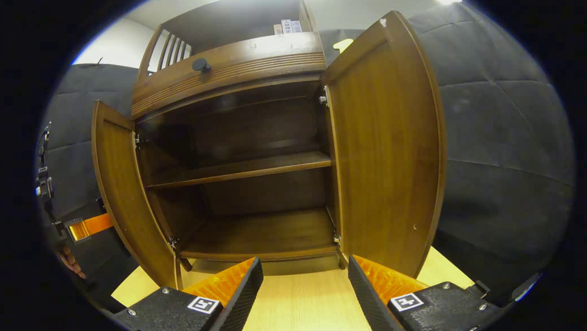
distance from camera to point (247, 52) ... 330 millimeters
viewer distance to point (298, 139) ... 635 millimeters
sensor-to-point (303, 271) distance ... 489 millimeters
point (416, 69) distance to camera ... 105 millimeters
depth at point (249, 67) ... 334 millimeters
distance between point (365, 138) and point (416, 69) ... 139 millimeters
